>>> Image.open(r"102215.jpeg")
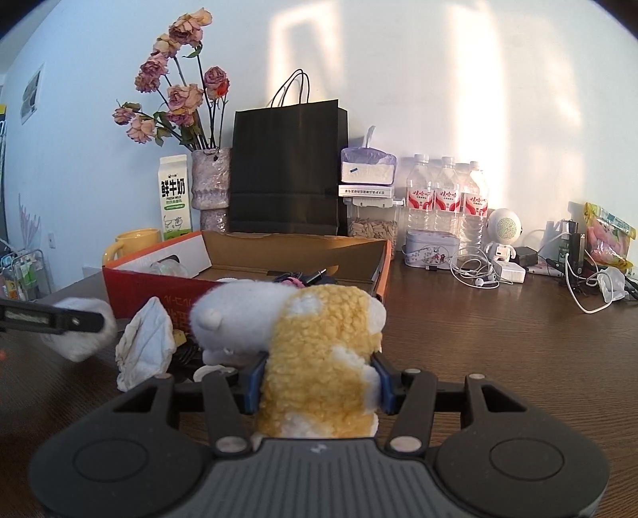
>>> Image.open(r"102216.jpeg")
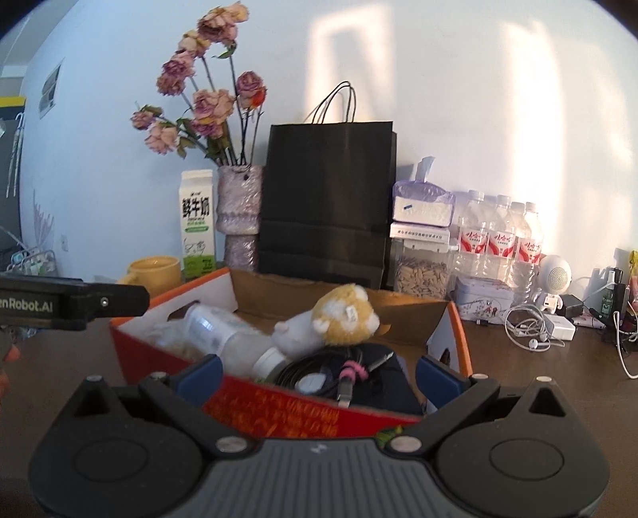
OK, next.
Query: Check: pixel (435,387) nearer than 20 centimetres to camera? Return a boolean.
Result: True
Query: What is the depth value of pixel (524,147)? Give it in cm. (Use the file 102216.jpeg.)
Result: 45.9 centimetres
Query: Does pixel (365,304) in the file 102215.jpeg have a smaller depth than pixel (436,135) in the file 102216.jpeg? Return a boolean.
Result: True
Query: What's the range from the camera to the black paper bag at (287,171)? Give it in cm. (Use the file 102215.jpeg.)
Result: 59.1 centimetres
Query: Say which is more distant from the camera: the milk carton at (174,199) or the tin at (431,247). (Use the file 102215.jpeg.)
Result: The milk carton
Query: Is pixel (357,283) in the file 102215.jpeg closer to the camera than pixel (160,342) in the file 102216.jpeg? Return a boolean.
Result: False
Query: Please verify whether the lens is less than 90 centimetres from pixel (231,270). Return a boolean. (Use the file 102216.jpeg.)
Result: True
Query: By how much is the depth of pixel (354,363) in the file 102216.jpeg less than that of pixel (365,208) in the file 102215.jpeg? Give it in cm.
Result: 30.9 centimetres
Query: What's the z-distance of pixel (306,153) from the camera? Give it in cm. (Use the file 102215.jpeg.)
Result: 56.6 centimetres
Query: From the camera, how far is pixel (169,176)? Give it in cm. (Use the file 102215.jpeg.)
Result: 59.9 centimetres
